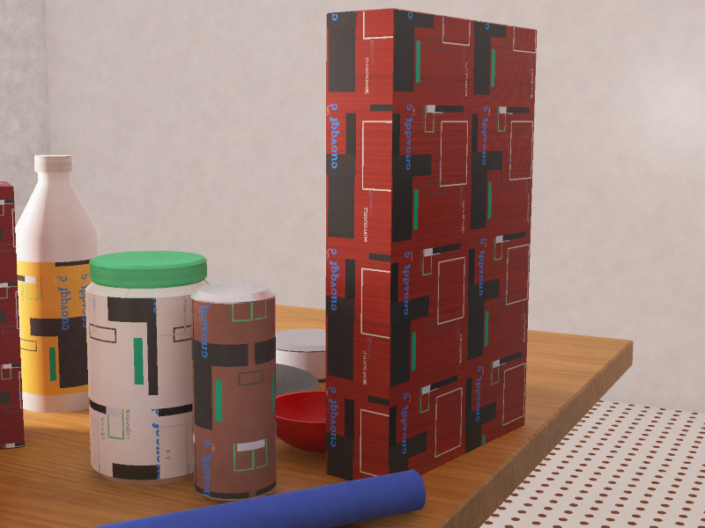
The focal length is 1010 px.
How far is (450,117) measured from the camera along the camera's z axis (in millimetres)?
678

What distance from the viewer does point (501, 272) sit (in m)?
0.75

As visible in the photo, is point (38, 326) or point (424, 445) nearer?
point (424, 445)

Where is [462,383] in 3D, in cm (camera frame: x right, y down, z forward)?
(7.8, 8.5, 72.2)

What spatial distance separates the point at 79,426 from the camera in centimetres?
79.6

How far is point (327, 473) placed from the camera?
0.69 metres

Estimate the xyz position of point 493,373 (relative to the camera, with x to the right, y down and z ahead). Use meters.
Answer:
(0.105, 0.082, 0.756)

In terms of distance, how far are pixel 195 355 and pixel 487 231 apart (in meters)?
0.23

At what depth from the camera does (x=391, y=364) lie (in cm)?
65.0

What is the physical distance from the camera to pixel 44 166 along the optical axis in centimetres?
82.2

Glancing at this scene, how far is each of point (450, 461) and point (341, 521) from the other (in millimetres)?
148

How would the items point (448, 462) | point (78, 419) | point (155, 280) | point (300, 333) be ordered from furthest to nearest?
point (300, 333)
point (78, 419)
point (448, 462)
point (155, 280)

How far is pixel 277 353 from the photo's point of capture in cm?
92.9

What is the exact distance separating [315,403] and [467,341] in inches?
5.53

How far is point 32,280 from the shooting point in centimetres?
81.7

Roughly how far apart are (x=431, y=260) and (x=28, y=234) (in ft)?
1.12

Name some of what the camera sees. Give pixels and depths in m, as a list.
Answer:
- jar [142, 364]: 0.652 m
- bottle [54, 289]: 0.817 m
- can [233, 391]: 0.623 m
- box [425, 237]: 0.667 m

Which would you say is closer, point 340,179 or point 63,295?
point 340,179
